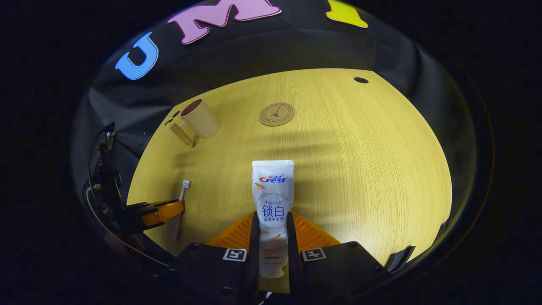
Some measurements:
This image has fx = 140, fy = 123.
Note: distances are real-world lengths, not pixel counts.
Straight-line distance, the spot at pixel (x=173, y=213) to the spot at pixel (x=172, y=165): 0.194 m.
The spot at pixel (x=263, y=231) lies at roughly 0.117 m from the camera.
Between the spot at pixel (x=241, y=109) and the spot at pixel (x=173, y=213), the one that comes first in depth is the spot at pixel (x=173, y=213).
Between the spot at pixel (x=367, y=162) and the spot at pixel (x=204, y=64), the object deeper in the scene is the spot at pixel (x=204, y=64).
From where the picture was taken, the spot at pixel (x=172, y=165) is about 0.324 m away.
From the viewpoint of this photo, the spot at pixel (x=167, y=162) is 0.343 m away.
